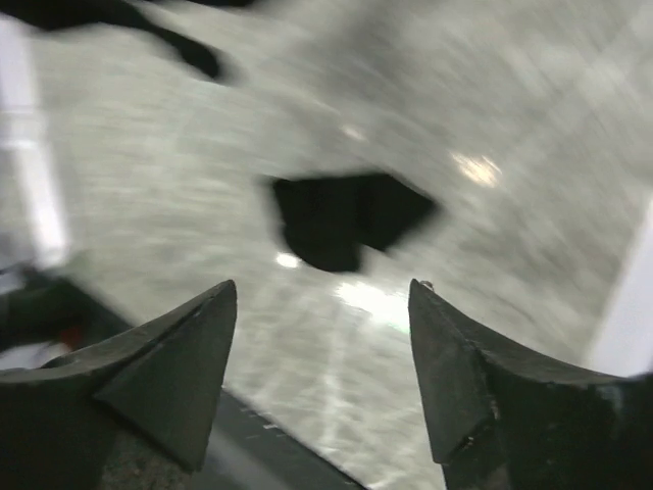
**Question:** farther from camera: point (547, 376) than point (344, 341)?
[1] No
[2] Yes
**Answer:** [1] No

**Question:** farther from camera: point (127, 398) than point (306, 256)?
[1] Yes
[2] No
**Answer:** [2] No

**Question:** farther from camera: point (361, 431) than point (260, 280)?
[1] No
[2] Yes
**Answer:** [1] No

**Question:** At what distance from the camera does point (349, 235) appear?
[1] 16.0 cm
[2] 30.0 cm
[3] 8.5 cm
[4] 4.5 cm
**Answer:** [2] 30.0 cm

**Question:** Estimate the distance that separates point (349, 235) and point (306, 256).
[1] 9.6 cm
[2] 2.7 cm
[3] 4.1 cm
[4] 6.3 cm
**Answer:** [3] 4.1 cm

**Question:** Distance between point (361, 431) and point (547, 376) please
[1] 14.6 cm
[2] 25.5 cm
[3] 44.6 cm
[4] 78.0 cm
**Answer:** [2] 25.5 cm

